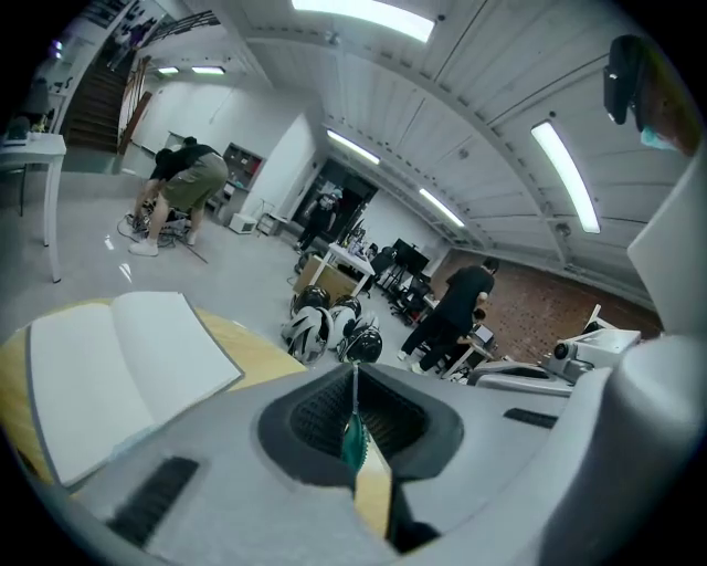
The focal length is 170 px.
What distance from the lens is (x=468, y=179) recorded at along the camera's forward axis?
2.319m

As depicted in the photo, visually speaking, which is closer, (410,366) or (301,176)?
(410,366)

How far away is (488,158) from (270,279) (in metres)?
3.389

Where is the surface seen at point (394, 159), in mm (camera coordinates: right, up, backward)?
(910, 2664, -3129)

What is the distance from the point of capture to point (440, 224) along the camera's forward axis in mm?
4575

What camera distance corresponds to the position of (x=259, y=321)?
132.3cm

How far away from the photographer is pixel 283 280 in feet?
7.201

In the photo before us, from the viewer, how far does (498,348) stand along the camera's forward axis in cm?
217.8

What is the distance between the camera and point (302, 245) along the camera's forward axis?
12.074 feet

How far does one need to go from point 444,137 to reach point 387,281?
414.9cm

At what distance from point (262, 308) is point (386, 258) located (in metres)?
1.859

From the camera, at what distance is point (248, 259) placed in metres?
2.071

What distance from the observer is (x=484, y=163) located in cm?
173.1

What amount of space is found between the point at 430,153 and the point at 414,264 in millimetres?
3187

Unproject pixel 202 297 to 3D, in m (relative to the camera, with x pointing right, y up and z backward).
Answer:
(-1.225, -0.136, -1.086)

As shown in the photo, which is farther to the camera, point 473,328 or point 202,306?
point 473,328

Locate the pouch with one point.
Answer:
(351, 442)

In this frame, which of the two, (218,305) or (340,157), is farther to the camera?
(340,157)
